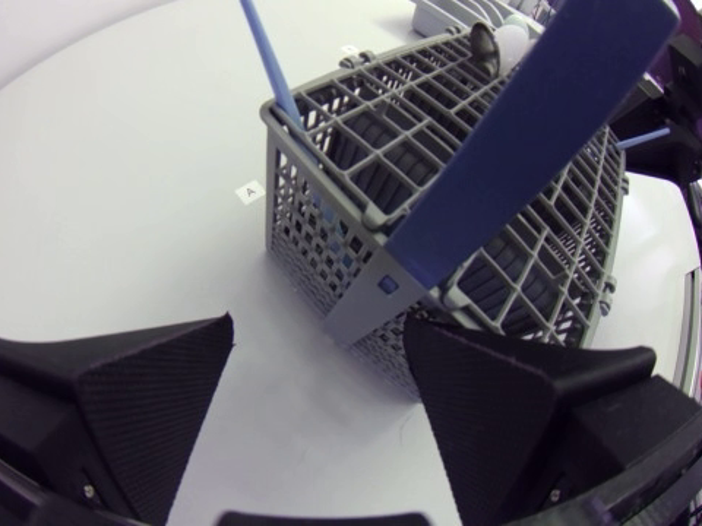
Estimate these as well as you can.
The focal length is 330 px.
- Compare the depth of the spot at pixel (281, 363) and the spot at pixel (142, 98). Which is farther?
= spot at pixel (142, 98)
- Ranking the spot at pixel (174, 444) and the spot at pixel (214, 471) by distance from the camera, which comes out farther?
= spot at pixel (214, 471)
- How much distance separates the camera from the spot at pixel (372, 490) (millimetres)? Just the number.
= 166
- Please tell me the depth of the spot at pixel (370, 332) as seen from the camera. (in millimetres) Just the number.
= 157
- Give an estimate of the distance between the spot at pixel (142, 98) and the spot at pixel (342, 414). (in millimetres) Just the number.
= 308
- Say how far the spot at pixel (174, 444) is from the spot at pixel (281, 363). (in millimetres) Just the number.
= 117
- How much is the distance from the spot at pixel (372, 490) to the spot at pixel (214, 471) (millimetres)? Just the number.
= 92
